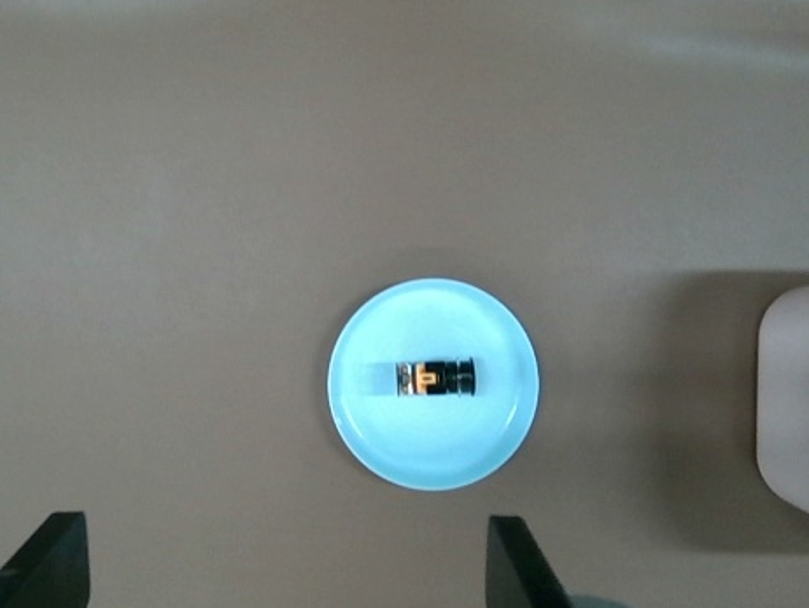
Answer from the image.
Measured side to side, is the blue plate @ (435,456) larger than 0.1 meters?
yes
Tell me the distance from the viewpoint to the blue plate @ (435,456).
approx. 61.3 centimeters
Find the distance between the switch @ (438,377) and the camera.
approx. 58.2 centimeters
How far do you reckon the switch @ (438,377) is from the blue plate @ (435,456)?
approx. 8.1 centimeters
